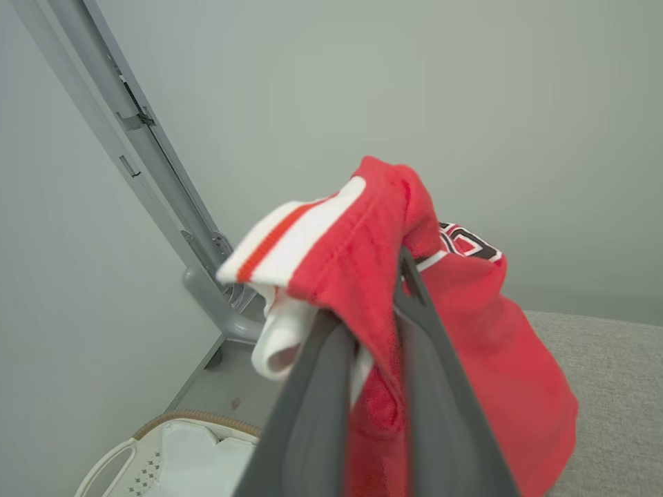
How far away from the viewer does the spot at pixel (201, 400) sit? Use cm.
66.5 centimeters
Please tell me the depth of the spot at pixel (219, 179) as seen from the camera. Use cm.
67.2 centimeters
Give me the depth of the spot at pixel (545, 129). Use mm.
367 millimeters
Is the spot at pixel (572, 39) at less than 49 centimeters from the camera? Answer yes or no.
yes
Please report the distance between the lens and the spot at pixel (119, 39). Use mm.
546 millimeters
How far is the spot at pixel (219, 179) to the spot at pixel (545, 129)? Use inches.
22.1 inches
